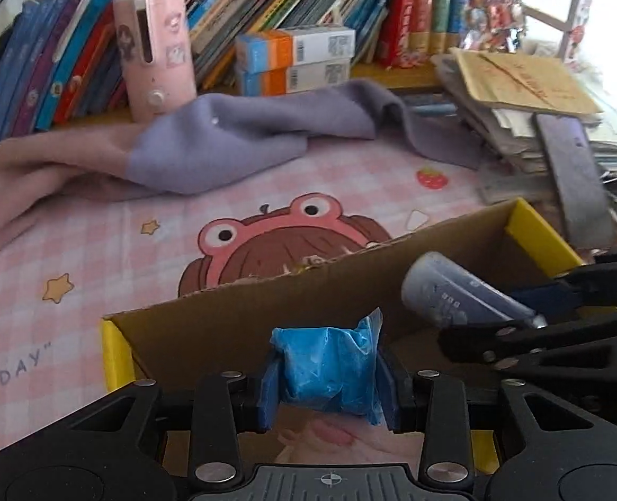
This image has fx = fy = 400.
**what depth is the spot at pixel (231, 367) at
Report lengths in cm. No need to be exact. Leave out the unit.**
21

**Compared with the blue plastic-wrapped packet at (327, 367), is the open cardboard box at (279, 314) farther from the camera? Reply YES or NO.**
YES

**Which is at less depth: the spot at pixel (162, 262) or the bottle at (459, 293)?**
bottle at (459, 293)

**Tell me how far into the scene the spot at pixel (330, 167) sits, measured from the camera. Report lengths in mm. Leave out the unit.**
442

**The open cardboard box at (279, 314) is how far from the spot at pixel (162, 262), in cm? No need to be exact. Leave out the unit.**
19

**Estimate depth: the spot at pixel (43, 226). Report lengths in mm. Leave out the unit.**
376

